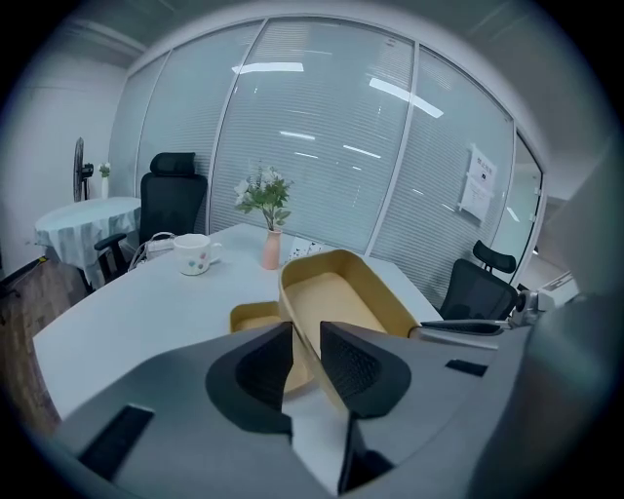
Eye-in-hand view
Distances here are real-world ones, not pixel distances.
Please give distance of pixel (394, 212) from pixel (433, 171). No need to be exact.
372 mm.
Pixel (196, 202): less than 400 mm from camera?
No.
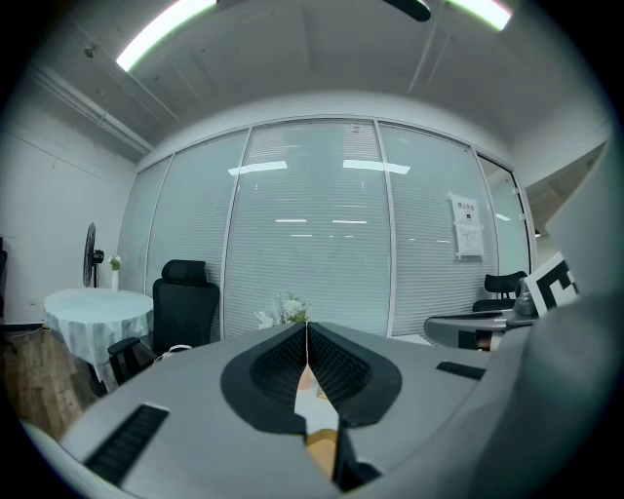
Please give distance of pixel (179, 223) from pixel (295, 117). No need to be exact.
1367 mm.
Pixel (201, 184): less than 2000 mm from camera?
Yes.
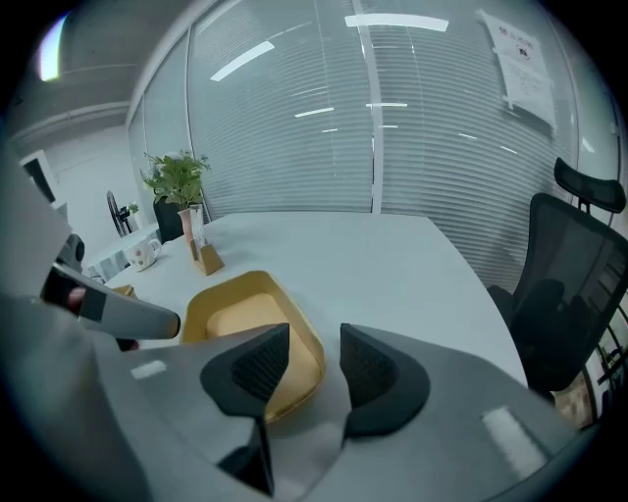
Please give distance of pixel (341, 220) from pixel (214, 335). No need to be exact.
456 mm.
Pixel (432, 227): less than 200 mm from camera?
No.
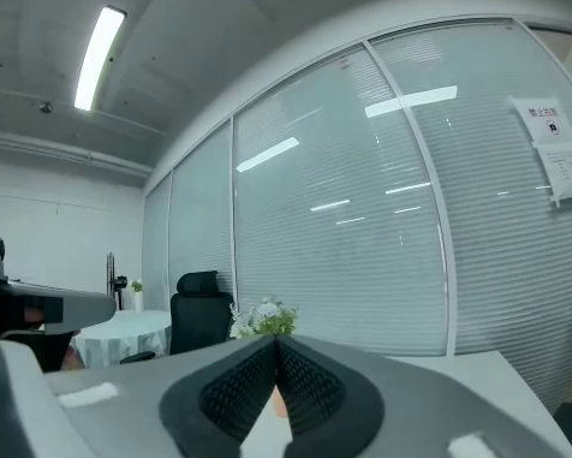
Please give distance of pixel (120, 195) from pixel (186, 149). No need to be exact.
1697 mm.
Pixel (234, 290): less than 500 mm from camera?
No.
